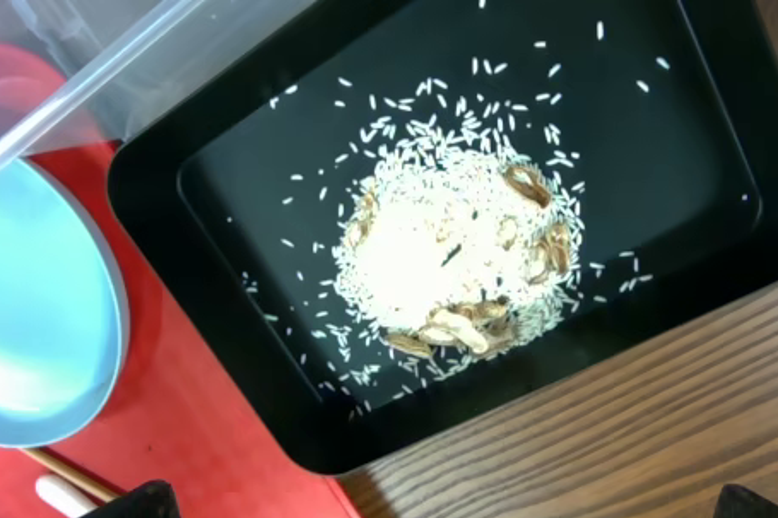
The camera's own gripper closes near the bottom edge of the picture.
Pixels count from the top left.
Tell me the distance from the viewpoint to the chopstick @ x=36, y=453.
35.0 cm
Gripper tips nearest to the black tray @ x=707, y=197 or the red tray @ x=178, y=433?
the black tray
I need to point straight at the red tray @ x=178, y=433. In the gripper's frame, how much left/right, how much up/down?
16.3 cm left and 13.8 cm down
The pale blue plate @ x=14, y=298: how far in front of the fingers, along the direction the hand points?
21.4 cm
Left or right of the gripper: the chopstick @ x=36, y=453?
left
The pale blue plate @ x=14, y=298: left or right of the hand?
left
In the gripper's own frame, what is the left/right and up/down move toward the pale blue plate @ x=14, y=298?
24.7 cm left and 5.5 cm down
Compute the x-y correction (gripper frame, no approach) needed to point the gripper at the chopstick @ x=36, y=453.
26.1 cm left and 16.0 cm down
